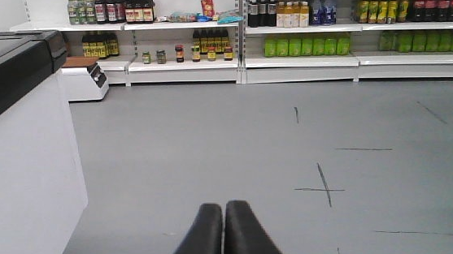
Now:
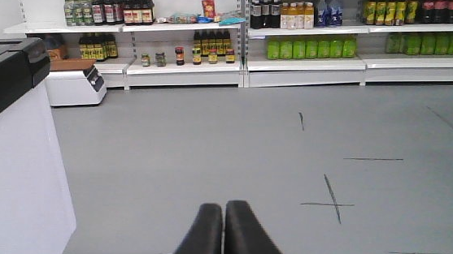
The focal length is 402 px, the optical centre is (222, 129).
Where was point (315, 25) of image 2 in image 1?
[310, 23]
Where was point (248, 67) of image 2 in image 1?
[246, 64]
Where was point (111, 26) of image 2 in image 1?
[113, 24]
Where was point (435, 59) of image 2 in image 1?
[426, 56]
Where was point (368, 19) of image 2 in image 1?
[361, 18]
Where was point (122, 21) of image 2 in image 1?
[124, 20]
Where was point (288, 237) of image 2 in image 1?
[282, 218]
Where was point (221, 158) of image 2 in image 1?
[220, 149]
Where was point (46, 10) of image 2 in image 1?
[50, 10]
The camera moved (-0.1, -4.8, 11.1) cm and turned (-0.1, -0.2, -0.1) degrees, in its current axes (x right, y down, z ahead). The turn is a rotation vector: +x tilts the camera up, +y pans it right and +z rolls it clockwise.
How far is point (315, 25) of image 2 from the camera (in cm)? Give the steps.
Same point in image 1: (310, 23)
Lens distortion: small
Corrected for the turn = (310, 23) rotated by (0.1, 0.2, 0.1) degrees = (312, 22)
Shift in x = 312 - 315 = -3 px, too small to triangulate
Depth by eye ~ 313.6 cm
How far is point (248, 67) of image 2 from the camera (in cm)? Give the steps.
Same point in image 1: (246, 64)
Lens distortion: small
Corrected for the turn = (246, 64) rotated by (0.1, 0.2, 0.1) degrees = (248, 63)
Shift in y = 63 - 67 = -4 px, too small to triangulate
Depth by eye ~ 315.4 cm
